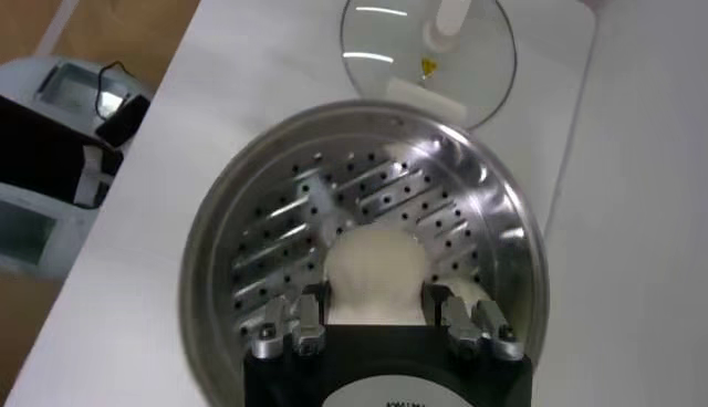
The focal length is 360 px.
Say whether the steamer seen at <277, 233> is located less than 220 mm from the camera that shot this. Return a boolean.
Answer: false
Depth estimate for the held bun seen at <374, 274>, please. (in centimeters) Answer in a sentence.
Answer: Seen from the camera, the held bun seen at <374, 274> lies at a depth of 22.6 cm.
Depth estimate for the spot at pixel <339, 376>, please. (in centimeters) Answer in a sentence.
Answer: Measured from the camera, the spot at pixel <339, 376> is 13.7 cm away.
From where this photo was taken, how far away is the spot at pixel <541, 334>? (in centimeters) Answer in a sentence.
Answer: The z-distance from the camera to the spot at pixel <541, 334> is 29.7 cm.
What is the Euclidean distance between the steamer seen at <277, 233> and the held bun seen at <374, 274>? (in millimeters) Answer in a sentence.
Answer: The estimated distance from the held bun seen at <374, 274> to the steamer seen at <277, 233> is 148 mm.
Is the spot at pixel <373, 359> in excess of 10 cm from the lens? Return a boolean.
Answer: true
